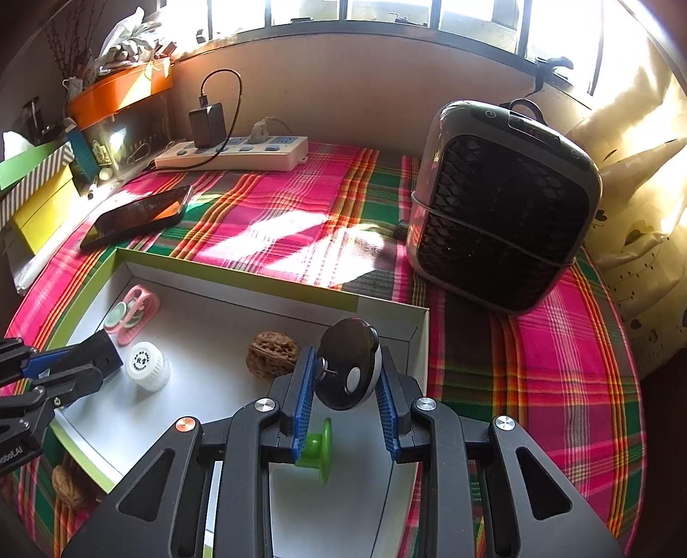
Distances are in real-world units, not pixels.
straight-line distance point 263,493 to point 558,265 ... 179 mm
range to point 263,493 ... 49 mm
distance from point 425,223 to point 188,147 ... 398 mm
